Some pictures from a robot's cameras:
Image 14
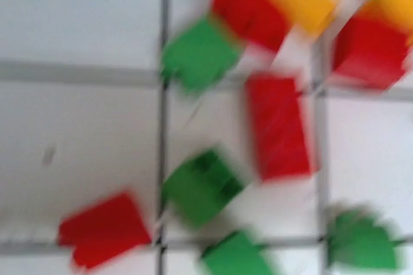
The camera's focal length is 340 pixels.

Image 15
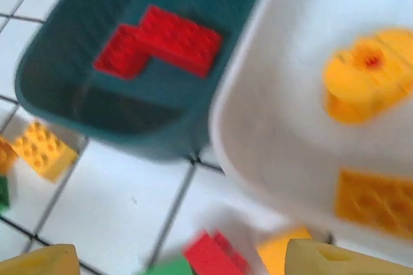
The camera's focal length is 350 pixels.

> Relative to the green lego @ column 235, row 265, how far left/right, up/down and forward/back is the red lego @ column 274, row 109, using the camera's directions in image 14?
2.1 centimeters right / 8.5 centimeters up / 2.7 centimeters forward
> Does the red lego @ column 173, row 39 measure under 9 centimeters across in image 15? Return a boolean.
true
